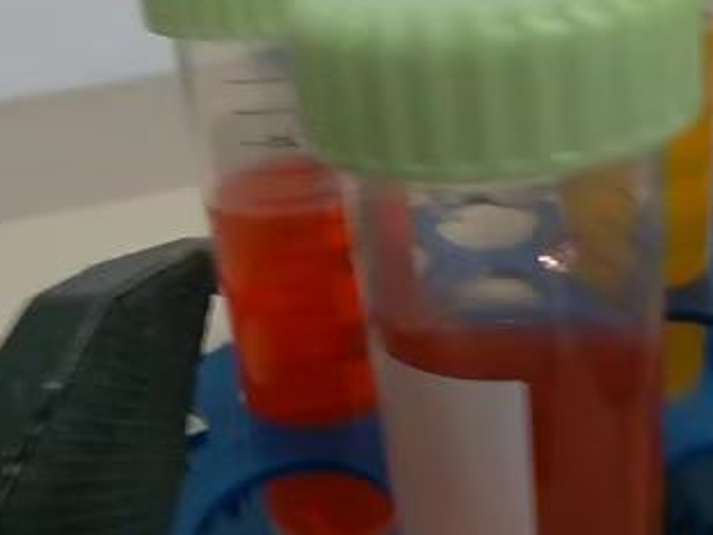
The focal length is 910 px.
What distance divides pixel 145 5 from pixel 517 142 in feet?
0.262

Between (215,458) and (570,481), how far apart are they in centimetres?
7.4

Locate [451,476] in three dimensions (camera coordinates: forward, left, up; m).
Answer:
(0.084, -0.009, -0.019)

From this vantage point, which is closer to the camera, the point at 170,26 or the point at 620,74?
the point at 620,74

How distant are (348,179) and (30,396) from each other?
0.095ft

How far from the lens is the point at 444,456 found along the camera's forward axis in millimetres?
84

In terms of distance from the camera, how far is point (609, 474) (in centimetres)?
8.4

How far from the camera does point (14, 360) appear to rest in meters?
0.072

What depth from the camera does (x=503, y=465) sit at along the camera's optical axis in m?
0.082

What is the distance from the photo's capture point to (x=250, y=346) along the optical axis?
0.149 m

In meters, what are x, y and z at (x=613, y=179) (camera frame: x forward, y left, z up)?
(0.073, -0.021, 0.007)

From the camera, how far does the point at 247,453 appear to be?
0.145 meters

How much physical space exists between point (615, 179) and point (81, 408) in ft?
0.147

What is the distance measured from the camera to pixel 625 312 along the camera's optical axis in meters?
0.080

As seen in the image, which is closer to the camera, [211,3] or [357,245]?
[357,245]

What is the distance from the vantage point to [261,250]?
0.460 ft

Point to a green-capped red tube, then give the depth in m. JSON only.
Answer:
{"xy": [513, 394], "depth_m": 0.080}

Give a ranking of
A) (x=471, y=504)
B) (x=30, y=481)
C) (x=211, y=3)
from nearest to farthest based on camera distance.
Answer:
1. (x=30, y=481)
2. (x=471, y=504)
3. (x=211, y=3)
